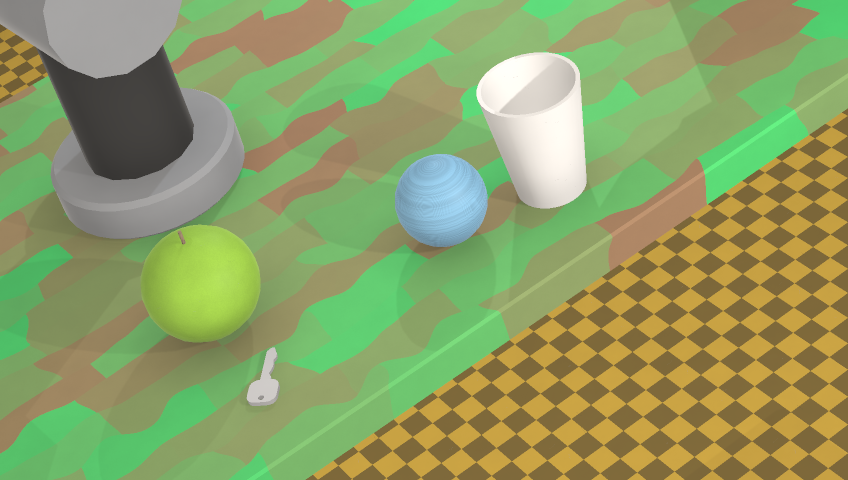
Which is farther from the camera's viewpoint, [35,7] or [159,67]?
[159,67]

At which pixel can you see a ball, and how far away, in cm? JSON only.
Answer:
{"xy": [441, 200], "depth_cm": 125.0}

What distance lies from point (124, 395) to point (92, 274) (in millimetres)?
137

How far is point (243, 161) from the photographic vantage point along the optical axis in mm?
1413

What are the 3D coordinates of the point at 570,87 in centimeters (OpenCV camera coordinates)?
(10.0, -10.4, 127.9)

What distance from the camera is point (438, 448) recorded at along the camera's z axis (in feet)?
7.87

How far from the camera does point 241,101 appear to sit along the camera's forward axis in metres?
1.48

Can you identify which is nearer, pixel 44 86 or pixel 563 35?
pixel 563 35

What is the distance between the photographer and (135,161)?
1.37m

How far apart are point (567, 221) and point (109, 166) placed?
1.124 feet

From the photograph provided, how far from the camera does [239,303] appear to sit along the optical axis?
1240 millimetres

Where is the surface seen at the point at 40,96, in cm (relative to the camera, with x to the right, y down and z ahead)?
(-31.8, -11.9, 155.1)

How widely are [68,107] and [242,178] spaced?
142 millimetres

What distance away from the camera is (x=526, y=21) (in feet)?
4.84

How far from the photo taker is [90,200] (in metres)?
1.37

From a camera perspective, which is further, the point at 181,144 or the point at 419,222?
the point at 181,144

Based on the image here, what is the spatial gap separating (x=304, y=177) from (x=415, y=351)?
0.22 m

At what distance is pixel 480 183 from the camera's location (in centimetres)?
126.8
